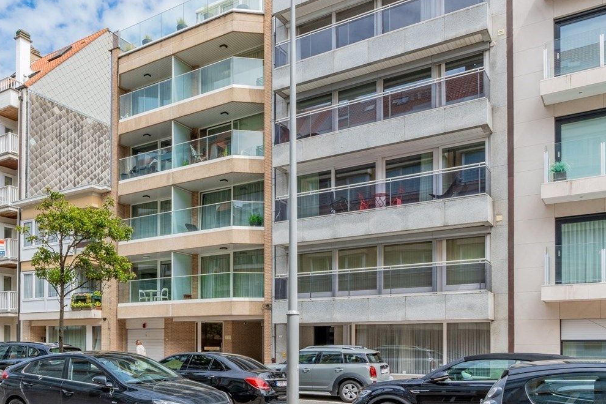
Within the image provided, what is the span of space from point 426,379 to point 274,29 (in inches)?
736

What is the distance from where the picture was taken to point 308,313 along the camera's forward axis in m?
25.0

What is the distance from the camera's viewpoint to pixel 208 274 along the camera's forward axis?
27.3m

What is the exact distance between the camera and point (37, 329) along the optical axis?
34197mm

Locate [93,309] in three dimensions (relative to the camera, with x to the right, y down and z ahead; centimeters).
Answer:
(-924, 477, 3022)

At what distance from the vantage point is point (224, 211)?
27.2 meters

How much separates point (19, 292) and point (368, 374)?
20540mm

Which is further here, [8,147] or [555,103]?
[8,147]

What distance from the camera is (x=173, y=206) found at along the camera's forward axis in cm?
2866

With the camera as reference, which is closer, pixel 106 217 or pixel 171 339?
pixel 106 217

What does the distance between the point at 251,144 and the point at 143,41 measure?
8.03 metres

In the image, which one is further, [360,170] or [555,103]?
[360,170]

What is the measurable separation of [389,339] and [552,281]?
5623mm

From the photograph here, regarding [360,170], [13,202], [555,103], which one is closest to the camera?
[555,103]

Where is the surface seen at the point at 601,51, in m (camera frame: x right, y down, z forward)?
(8.11, -4.19, 20.84)

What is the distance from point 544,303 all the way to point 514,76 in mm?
6869

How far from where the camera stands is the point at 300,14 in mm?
27241

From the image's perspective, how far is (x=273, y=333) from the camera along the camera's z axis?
2600cm

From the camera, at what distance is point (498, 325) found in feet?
72.9

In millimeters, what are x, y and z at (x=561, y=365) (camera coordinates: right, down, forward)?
(2641, 1690, 7874)

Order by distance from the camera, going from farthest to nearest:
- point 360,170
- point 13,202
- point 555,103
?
point 13,202
point 360,170
point 555,103

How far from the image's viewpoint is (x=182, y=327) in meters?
29.7

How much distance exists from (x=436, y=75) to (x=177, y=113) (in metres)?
10.5
